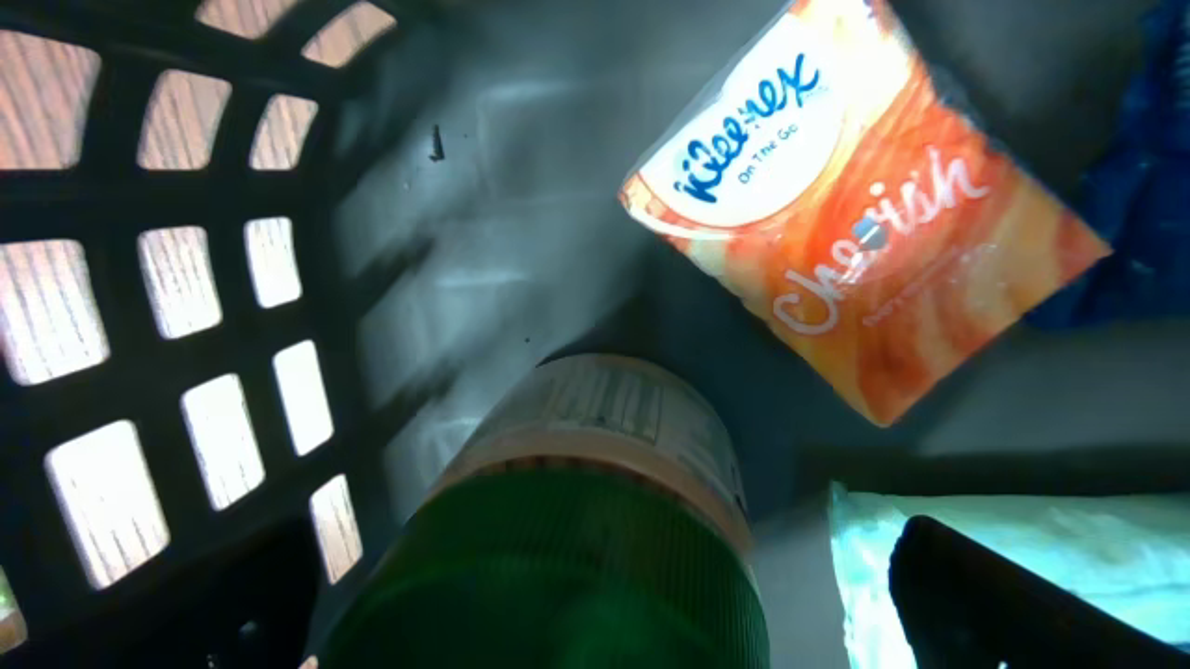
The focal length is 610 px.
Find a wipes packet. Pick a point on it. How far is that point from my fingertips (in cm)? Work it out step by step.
Where the fingertips would meet: pixel (593, 549), depth ≈ 9.5 cm
Wipes packet: pixel (824, 184), depth ≈ 10.5 cm
Ahead = object depth - fingertip depth = 10.5 - 9.5 = 1.0 cm
Right of the fingertips ≈ 4.0 cm
Down from the fingertips ≈ -6.0 cm
Straight-line distance = sqrt(ahead^2 + right^2 + down^2) = sqrt(1.0^2 + 4.0^2 + (-6.0)^2) = 7.3 cm
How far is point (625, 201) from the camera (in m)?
0.114
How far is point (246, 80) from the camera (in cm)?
10.6
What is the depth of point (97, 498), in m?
0.096
